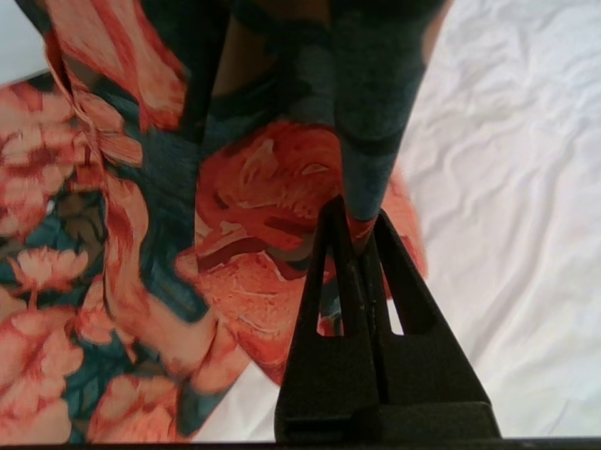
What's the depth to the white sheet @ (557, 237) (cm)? 46.1 centimetres
